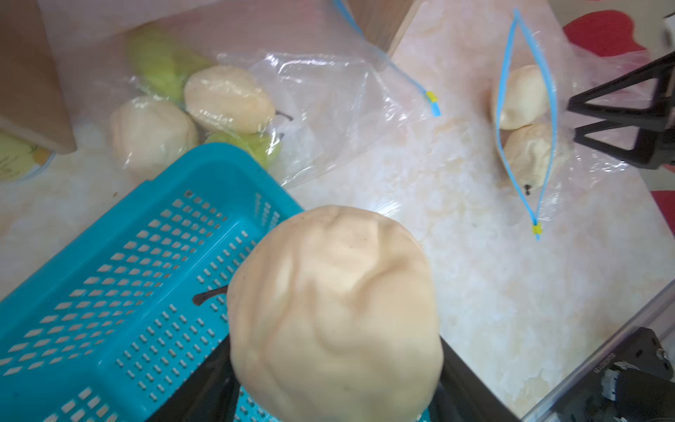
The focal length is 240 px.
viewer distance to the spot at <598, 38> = 43.3 centimetres
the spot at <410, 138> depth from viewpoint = 33.1 centimetres
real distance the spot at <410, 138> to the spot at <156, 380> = 39.2 centimetres
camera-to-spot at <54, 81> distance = 25.5 centimetres
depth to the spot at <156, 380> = 23.4 centimetres
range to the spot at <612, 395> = 30.8 centimetres
